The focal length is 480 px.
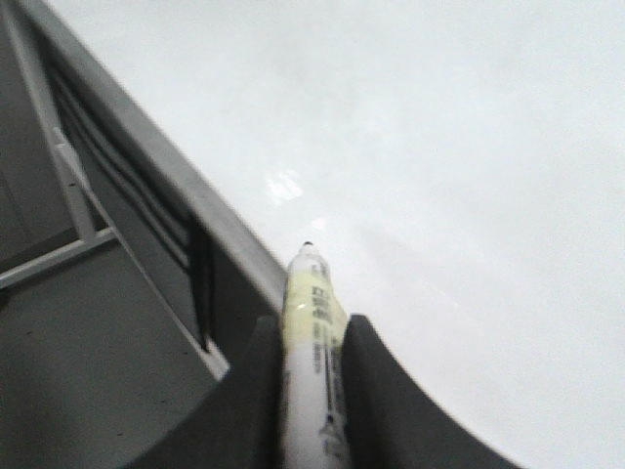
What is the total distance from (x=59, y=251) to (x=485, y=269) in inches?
48.51

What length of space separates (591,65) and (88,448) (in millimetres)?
1125

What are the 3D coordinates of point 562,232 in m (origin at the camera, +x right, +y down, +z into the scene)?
(0.110, 0.003, 0.215)

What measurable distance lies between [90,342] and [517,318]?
1156mm

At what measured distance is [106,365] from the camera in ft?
3.668

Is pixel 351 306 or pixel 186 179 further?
pixel 186 179

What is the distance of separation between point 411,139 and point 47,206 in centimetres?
108.1

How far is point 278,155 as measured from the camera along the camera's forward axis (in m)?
0.293

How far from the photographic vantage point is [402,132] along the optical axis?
0.260 meters

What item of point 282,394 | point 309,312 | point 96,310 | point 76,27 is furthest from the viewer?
point 96,310

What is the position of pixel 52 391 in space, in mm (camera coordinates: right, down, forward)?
(-592, 373, 1079)

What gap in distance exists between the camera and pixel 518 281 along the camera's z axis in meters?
0.219

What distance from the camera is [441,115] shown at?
25.2 centimetres

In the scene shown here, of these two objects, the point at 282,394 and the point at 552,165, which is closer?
the point at 282,394

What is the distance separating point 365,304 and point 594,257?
10.6 cm

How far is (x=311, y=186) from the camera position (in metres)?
0.279

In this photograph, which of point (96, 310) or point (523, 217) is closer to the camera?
point (523, 217)

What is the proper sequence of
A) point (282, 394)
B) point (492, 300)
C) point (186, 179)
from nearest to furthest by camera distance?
point (282, 394), point (492, 300), point (186, 179)

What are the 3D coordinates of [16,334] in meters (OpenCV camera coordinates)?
(-0.722, 0.265, 1.159)

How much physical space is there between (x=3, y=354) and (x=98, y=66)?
1.019 meters

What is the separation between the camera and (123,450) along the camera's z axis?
1.005 m

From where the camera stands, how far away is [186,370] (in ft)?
3.563

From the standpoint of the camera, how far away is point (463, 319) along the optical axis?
0.227 m
